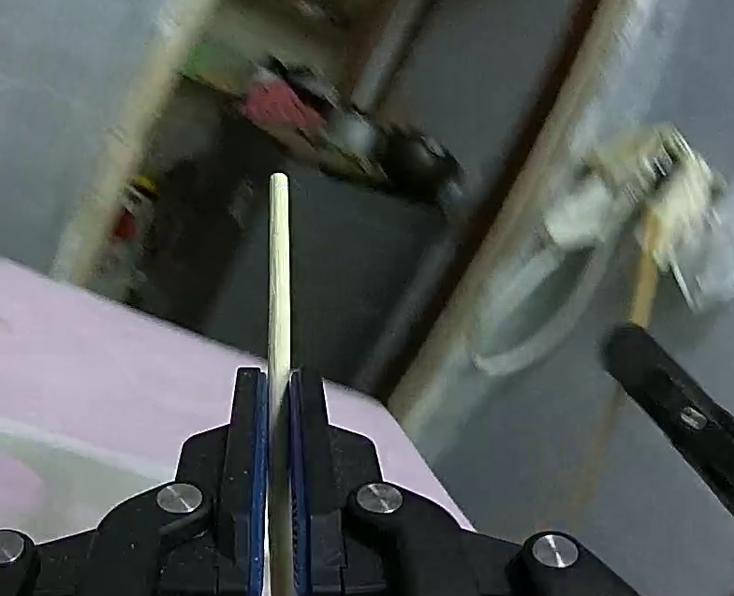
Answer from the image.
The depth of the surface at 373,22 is 1.98 m.
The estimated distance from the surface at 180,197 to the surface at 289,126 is 0.45 m.
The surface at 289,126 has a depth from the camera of 1.49 m.
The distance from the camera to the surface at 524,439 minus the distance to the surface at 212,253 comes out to -0.30 m.
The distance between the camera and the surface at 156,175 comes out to 1.83 m.
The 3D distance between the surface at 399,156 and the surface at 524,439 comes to 0.76 m.
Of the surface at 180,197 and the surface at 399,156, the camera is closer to the surface at 399,156.
